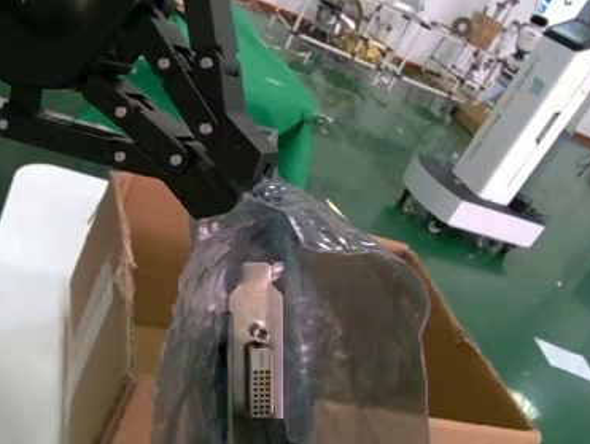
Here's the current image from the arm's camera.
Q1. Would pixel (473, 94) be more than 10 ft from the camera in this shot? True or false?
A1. true

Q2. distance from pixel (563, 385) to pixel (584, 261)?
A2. It comes to 5.7 ft.

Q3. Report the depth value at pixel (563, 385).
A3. That's 8.4 ft.

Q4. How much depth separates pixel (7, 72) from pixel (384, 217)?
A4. Looks like 9.9 ft.

